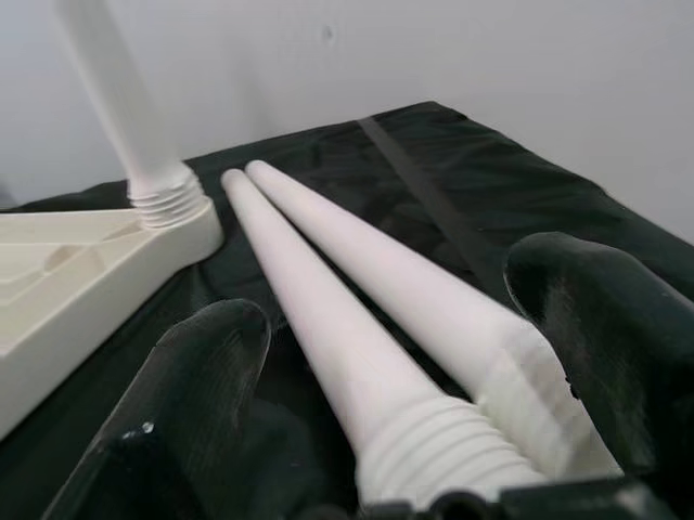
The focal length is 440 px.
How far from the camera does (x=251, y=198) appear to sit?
0.324 metres

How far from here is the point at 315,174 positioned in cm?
43.2

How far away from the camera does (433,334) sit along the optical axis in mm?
156

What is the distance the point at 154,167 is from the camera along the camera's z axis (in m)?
0.279

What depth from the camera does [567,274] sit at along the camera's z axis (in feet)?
0.261

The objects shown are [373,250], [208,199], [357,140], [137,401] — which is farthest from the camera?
[357,140]

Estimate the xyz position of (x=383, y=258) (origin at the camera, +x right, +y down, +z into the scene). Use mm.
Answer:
(17, 2, 207)

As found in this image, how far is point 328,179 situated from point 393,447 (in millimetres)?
330

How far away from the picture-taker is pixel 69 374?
0.242m

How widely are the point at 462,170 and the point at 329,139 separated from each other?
0.193 metres

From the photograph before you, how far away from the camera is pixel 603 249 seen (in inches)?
3.17

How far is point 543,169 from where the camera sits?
34.1 cm

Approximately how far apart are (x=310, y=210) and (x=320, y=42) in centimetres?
29.5

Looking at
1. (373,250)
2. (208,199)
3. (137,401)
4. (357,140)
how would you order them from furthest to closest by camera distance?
(357,140) → (208,199) → (373,250) → (137,401)

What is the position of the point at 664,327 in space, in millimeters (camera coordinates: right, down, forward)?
(44, 10, 60)

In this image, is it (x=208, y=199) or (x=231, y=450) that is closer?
(x=231, y=450)

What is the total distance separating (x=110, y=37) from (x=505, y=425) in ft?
0.913

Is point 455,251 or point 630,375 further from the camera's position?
point 455,251

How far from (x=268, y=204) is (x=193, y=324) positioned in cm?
23.9

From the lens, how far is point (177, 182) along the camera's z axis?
0.297 metres

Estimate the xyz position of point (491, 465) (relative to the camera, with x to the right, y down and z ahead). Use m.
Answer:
(0.032, 0.047, 0.098)

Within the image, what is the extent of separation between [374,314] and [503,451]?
0.335 ft

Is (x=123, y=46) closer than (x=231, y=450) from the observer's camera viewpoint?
No
